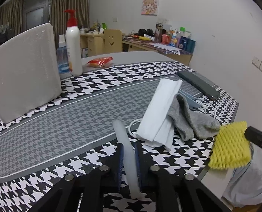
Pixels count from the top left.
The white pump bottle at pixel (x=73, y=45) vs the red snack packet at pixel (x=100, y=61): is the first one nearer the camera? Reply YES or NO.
YES.
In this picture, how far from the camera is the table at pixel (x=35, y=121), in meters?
Approximately 0.160m.
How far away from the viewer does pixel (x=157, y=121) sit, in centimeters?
Approximately 14.8cm.
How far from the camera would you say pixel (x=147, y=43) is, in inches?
Approximately 34.3in.
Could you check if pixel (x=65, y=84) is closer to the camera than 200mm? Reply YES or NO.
NO.
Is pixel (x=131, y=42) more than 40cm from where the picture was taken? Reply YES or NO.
YES.
